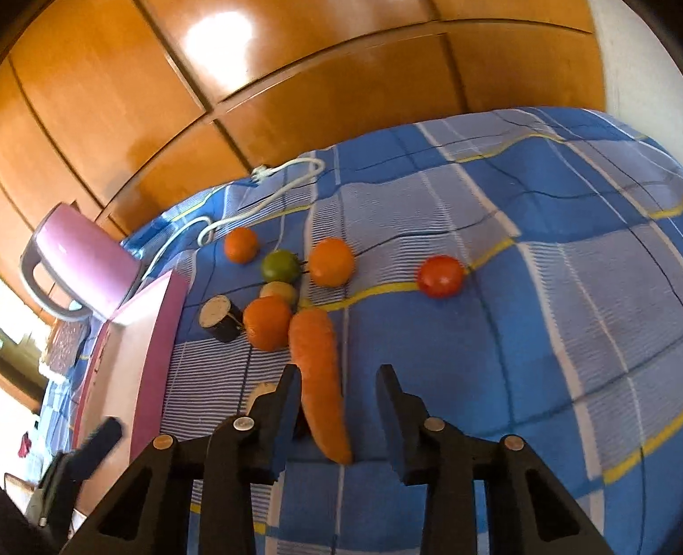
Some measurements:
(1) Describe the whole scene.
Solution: A black gripper reaches over a blue checked cloth where a carrot, several orange fruits, a green fruit and a red tomato are laid out. On the left are a pink kettle-like appliance and a pink-edged box with a pale interior, with a white cord nearby. Glossy brown panels stand behind the cloth.
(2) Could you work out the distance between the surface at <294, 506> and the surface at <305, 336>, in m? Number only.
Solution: 0.103
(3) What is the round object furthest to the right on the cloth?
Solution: It is a shiny red tomato.
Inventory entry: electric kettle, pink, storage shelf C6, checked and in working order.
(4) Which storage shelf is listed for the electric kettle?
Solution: Shelf C6
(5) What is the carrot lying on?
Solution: A blue checked cloth
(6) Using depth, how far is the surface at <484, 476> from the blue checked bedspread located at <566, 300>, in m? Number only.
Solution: 0.127
